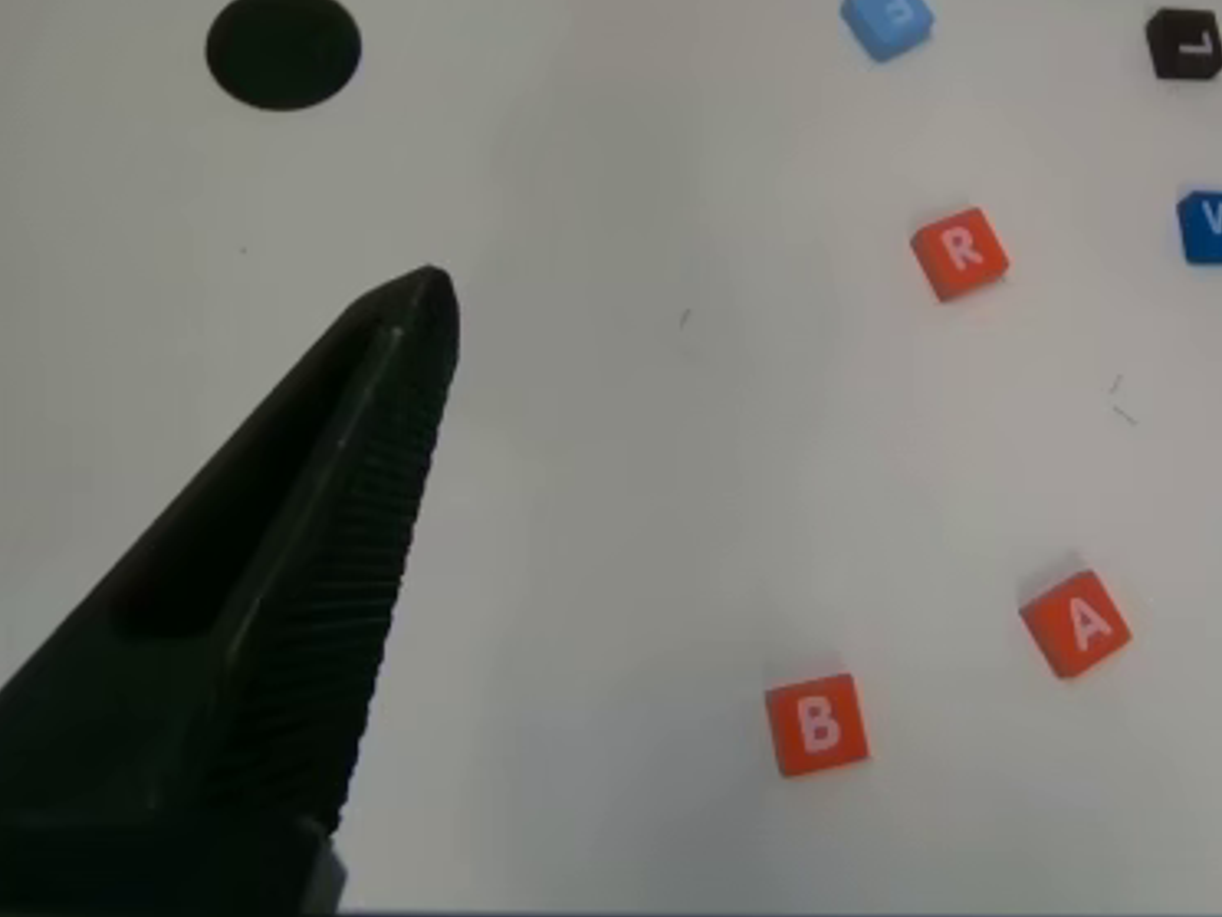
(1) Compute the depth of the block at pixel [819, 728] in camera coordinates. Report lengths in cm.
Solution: Roughly 36.6 centimeters from the viewpoint.
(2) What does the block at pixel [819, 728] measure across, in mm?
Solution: Approximately 30 millimeters.
